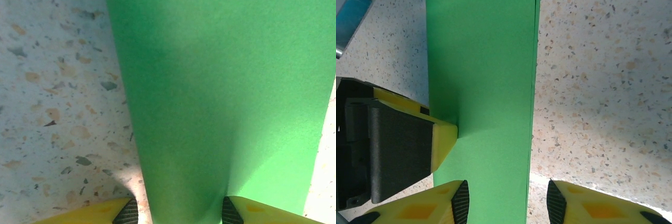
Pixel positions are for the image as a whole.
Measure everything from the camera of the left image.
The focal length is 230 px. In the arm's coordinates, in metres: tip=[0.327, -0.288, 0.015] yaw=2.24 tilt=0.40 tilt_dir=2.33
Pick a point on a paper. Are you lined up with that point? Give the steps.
Paper: at (222, 84)
Spot straight below the gripper: (177, 205)
Offset right in the picture ≈ 0.016 m
Offset up in the picture ≈ 0.048 m
Picture right, in the arm's axes = (cos(yaw), sin(yaw)) = (cos(2.24), sin(2.24)) = (-0.620, 0.784)
Picture up, in the arm's axes = (-sin(yaw), cos(yaw)) = (-0.784, -0.620)
Move = offset right × picture right + offset up × picture up = 0.016 × (-0.620, 0.784) + 0.048 × (-0.784, -0.620) = (-0.048, -0.017) m
Target = tip + move = (0.327, -0.288) + (-0.048, -0.017) = (0.279, -0.305) m
Length of the move = √((-0.048)² + (-0.017)²) = 0.051 m
Lined up (within 0.02 m)? 0.051 ≥ 0.02, so no
